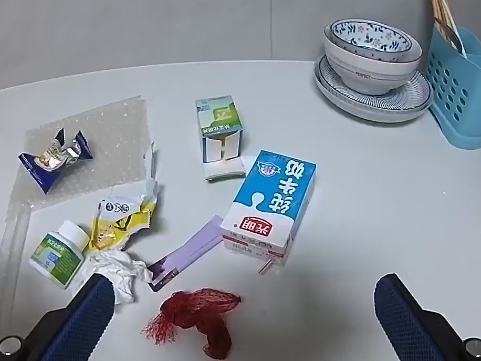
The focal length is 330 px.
Estimate the actual length of the milk carton located at 261,222. Give it in centimetres. Use a full sentence. Judging from the image, the milk carton located at 261,222 is about 11.1 centimetres long.
Of the blue utensil holder and the milk carton located at 261,222, which lies nearer to the camera? Use a full sentence. Of the blue utensil holder and the milk carton located at 261,222, the shallower in depth is the milk carton.
The milk carton located at 261,222 — how wide is it in reality in centimetres? Use a full sentence. The real width of the milk carton located at 261,222 is roughly 6.8 centimetres.
What is the true 3D distance from the blue utensil holder located at 468,99 to the milk carton located at 261,222 in centimetres? Use a full sentence. A string stretched from the blue utensil holder located at 468,99 to the milk carton located at 261,222 would measure 33.2 centimetres.
